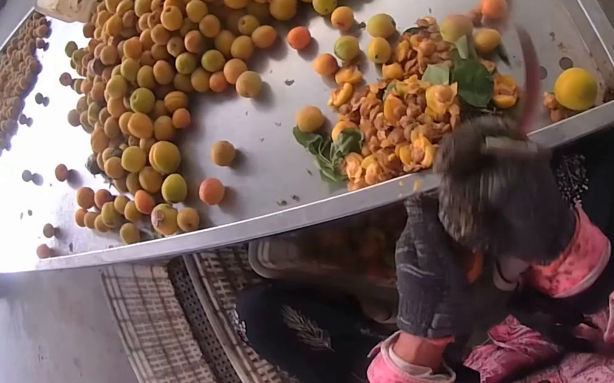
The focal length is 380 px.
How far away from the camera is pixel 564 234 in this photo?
22.4 cm

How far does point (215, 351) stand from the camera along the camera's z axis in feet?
3.198

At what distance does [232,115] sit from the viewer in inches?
23.15

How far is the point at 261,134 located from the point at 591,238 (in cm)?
44.8

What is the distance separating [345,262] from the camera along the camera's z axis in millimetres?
765

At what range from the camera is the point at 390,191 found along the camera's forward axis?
40.4 cm

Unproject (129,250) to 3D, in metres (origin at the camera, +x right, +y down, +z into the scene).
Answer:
(-0.287, 0.107, 0.555)

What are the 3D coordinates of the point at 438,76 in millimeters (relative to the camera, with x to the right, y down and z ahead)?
(154, -134, 407)

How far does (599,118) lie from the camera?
308 mm

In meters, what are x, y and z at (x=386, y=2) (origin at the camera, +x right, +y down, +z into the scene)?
(0.115, -0.286, 0.505)

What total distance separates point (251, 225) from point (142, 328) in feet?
2.009

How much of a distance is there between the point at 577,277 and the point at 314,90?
415 mm

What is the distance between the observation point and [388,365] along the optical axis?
29.2 centimetres

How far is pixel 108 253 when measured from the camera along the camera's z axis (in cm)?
58.2

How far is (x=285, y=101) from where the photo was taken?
54.1 centimetres

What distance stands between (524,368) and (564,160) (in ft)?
0.826
